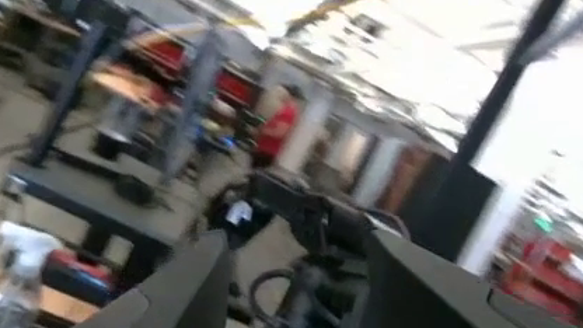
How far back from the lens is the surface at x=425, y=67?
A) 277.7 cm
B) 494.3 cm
B) 494.3 cm
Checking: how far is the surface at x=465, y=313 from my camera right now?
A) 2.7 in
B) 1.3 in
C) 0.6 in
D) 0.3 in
A) 2.7 in
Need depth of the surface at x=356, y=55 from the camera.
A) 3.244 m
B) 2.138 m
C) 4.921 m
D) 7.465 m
C) 4.921 m
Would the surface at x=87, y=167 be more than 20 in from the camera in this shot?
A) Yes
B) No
A) Yes
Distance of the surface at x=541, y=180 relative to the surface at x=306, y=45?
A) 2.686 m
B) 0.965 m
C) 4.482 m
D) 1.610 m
A) 2.686 m
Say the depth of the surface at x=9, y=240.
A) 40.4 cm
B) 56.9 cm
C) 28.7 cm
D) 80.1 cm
B) 56.9 cm
